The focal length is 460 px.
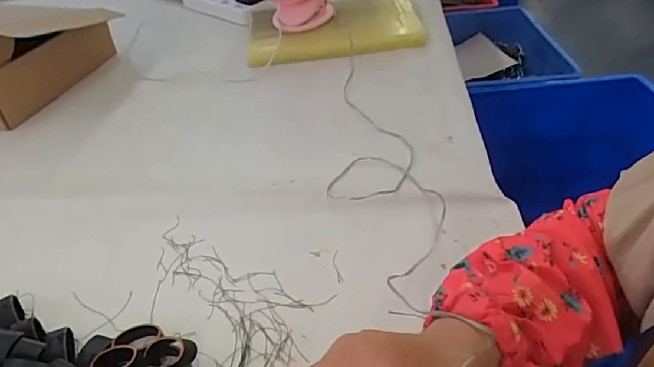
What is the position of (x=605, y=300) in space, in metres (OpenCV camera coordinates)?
(0.185, 0.078, 0.310)

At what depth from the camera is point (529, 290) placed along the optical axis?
29.1cm

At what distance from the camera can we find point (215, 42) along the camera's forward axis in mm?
807

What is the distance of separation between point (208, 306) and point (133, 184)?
19.2 cm

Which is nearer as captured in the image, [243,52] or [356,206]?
[356,206]

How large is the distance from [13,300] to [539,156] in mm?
1207

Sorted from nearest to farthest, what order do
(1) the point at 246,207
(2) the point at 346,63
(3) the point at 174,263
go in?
(3) the point at 174,263, (1) the point at 246,207, (2) the point at 346,63

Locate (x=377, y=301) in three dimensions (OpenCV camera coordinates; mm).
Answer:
(45, 106, 413)

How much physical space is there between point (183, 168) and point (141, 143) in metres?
0.098

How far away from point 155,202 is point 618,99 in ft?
4.182

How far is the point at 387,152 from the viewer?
1.804 feet

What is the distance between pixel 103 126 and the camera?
2.013ft

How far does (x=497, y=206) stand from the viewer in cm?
48.8

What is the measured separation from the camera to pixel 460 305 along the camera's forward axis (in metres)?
0.294

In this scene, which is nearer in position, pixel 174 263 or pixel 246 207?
pixel 174 263

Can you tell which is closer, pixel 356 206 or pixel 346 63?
pixel 356 206

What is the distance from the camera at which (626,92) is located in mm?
1283

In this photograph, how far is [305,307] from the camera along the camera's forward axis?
41.4 cm

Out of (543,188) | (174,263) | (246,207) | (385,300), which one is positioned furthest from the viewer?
(543,188)

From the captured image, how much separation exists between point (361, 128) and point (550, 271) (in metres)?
0.322

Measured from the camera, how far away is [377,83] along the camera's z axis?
2.195 feet

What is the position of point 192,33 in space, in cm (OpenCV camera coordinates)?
(-24.5, -27.3, 84.7)

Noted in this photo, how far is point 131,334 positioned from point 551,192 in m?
1.227
